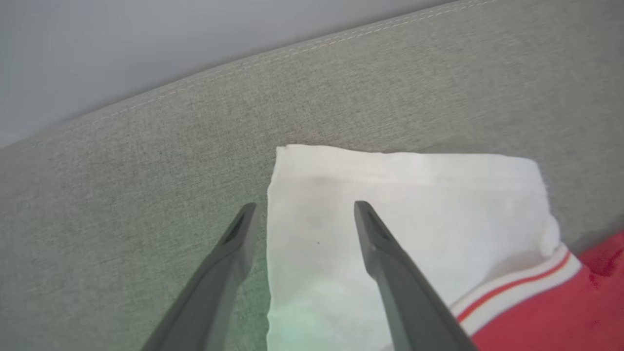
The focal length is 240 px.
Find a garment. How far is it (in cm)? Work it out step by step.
Location: (460, 204)
Edge pixels: (267, 247), (565, 247)
Apparent size = 565 - 267 = 298 px
Actual size ~ 17.7 cm
Depth = focal length * actual size / apparent size = 240 * 17.7 / 298 = 14.3 cm
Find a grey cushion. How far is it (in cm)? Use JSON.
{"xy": [477, 76], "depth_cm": 16.1}
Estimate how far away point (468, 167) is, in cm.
14.6
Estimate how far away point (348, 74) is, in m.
0.160
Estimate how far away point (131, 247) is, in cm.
13.5
